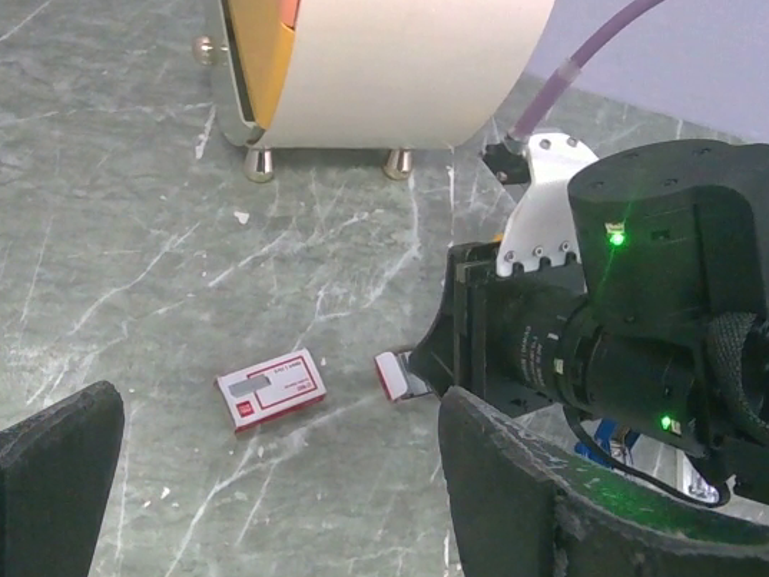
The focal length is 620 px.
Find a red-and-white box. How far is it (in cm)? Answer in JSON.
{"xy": [272, 388], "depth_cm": 42.3}
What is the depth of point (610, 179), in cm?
23.7
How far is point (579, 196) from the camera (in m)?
0.234
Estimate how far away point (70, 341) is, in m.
0.422
